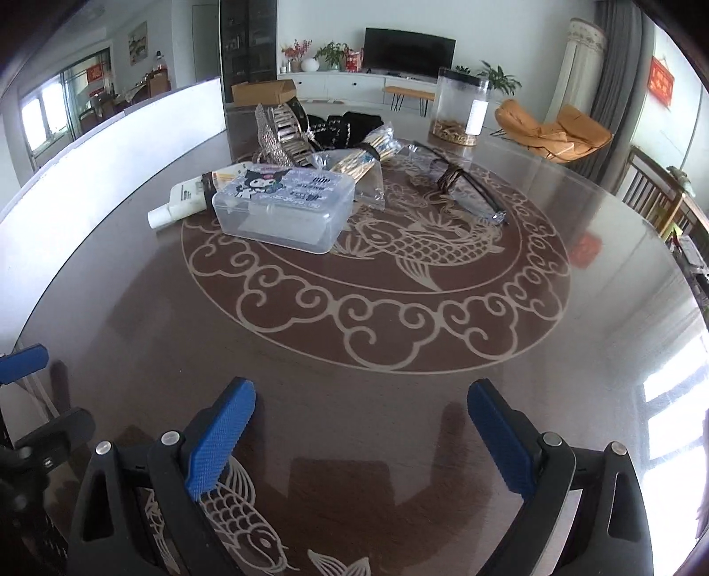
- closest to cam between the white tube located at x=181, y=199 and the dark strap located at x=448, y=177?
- the white tube
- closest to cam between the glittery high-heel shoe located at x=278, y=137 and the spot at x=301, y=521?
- the spot at x=301, y=521
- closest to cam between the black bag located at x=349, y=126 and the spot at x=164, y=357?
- the spot at x=164, y=357
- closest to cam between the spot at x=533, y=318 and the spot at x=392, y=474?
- the spot at x=392, y=474
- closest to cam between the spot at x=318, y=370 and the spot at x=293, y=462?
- the spot at x=293, y=462
